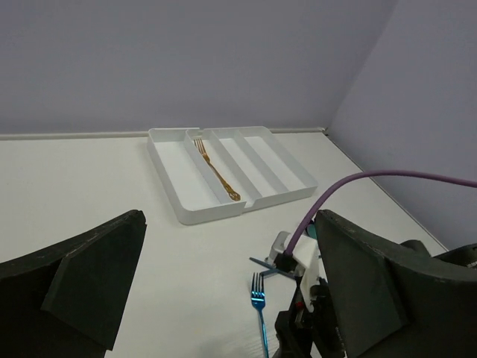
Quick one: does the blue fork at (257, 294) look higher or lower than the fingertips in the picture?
lower

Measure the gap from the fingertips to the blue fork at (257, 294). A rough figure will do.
38cm

